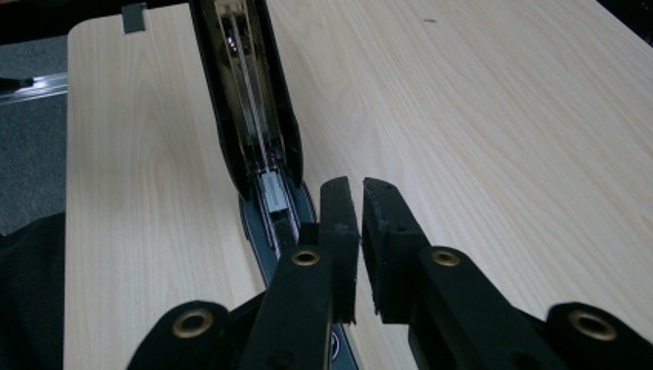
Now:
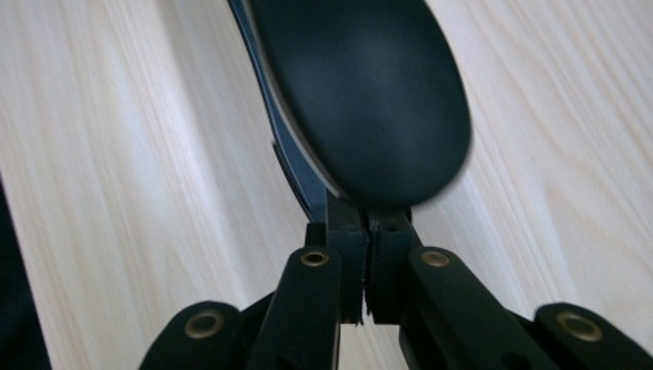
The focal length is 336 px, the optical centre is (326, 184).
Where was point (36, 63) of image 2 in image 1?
[116, 349]
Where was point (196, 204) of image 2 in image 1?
out of view
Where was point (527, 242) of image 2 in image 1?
out of view
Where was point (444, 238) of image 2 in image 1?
out of view
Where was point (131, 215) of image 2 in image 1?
out of view
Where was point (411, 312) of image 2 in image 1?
on the gripper
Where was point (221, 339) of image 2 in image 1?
on the gripper
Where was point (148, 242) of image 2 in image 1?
out of view
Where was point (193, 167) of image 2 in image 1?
out of view
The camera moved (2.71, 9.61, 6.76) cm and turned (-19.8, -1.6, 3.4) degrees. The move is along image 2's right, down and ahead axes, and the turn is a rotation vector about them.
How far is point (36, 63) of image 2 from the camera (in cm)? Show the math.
Same point in image 1: (116, 349)
Lens distortion: small
Corrected for the turn = (116, 349) rotated by (19.8, 1.6, -3.4) degrees = (155, 230)
Shift in y = 230 - 63 = 167 px
Pixels from centre = 230 - 184 = 46 px
Depth = (focal length × move down - pixels from centre × move ahead) / shift = (336 × 9.61 - 46 × 6.76) / 167 = (3228.96 - 310.96) / 167 = 2918 / 167 = 17.5 cm
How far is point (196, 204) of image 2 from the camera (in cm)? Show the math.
Same point in image 1: out of view, so can't triangulate
Depth by eye ≈ 15.9 cm
